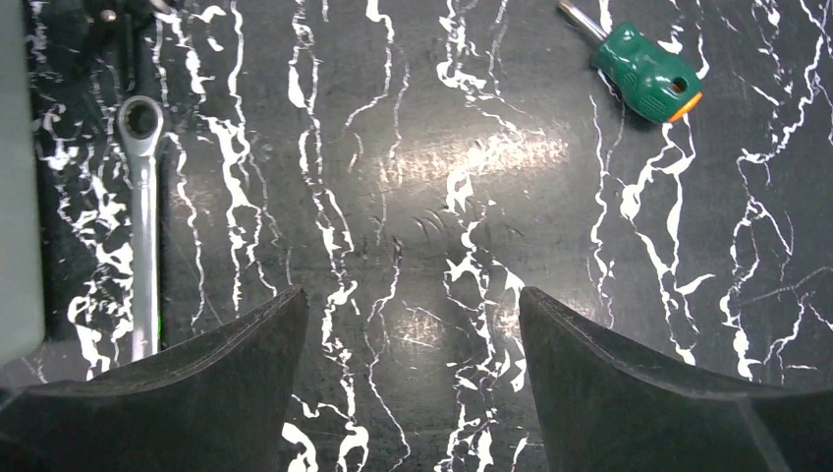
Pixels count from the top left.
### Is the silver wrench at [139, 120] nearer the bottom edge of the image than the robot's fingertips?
no

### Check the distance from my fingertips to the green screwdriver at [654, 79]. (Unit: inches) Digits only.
7

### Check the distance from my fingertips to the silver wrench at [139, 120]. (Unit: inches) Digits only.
10

